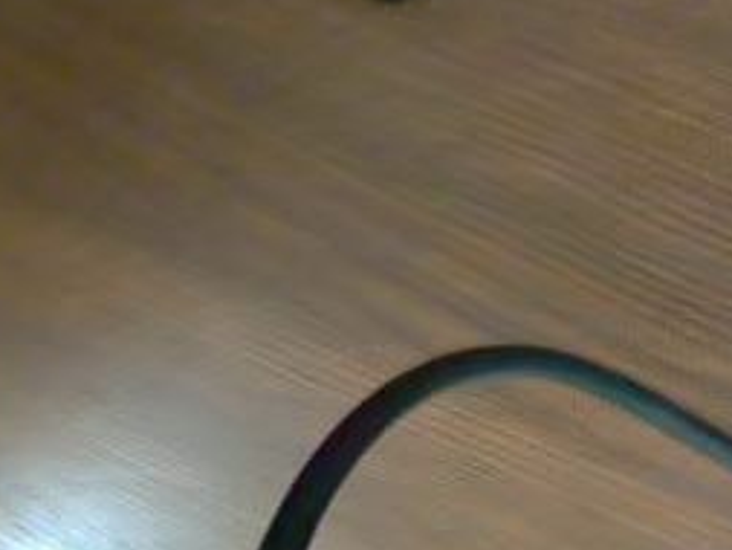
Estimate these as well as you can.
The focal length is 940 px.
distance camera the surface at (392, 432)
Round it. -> 23 centimetres or so.
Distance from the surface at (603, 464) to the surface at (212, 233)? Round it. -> 11 centimetres or so.
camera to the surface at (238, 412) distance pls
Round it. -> Roughly 24 centimetres from the viewpoint.
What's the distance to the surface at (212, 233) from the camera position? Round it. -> 24 centimetres or so.
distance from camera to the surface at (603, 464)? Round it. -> Approximately 22 centimetres.
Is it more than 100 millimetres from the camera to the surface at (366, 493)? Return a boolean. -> true
